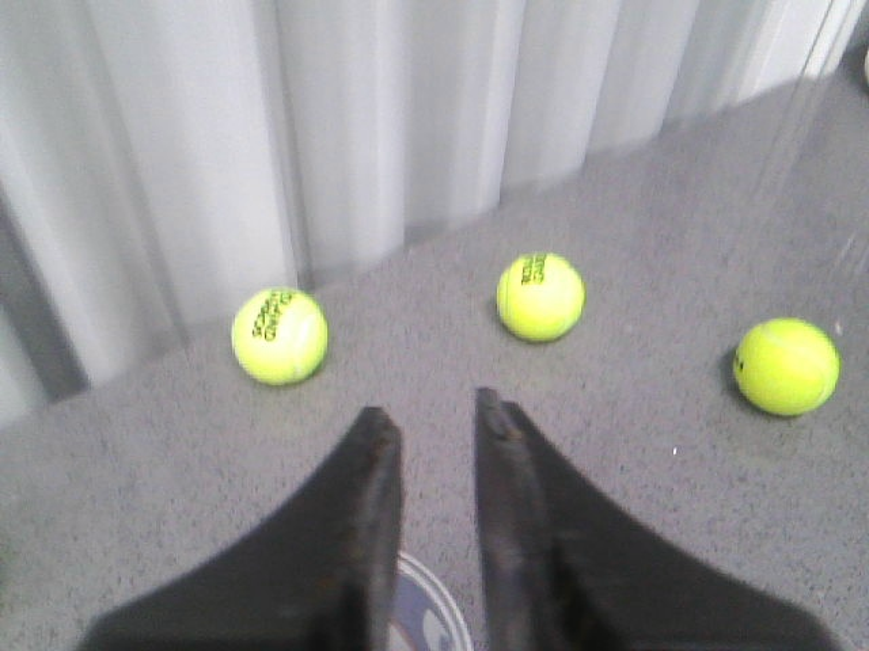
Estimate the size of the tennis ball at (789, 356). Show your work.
True size: about 6.9 cm
Edge pixels: (771, 412), (802, 320)
Size in the image = sqrt((802 - 771)^2 + (412 - 320)^2) = 97 px
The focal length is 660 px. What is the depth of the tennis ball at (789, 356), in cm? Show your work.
Distance = focal length * true size / size in the image = 660 * 6.9 / 97 = 46.9 cm
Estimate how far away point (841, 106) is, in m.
0.88
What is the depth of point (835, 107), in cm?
87.3
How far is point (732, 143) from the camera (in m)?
0.80
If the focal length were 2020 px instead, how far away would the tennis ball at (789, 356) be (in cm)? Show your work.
Distance = focal length * true size / size in the image = 2020 * 6.9 / 97 = 143.7 cm
